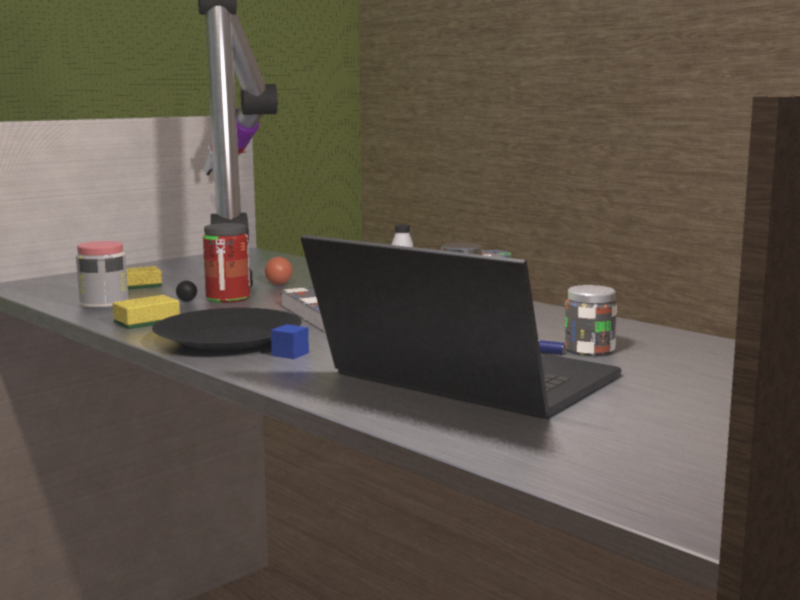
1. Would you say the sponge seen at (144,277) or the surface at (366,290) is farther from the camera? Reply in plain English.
The farther one is the sponge seen at (144,277).
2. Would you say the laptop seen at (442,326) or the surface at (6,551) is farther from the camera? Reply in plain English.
The farther one is the surface at (6,551).
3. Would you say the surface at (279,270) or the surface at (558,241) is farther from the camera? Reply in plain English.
The farther one is the surface at (558,241).
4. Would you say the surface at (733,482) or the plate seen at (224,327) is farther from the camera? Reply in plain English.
The farther one is the plate seen at (224,327).
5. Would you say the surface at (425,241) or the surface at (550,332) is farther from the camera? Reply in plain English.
The farther one is the surface at (425,241).
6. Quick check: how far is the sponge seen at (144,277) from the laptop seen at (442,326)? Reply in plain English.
My estimate is 0.94 m.
